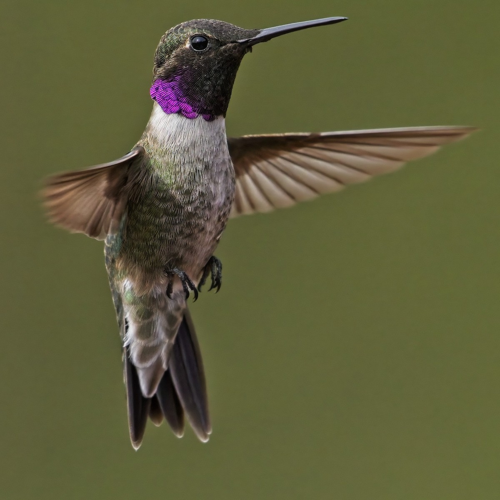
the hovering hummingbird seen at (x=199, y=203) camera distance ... 20.2 cm
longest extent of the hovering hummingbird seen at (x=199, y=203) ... 8.1 cm
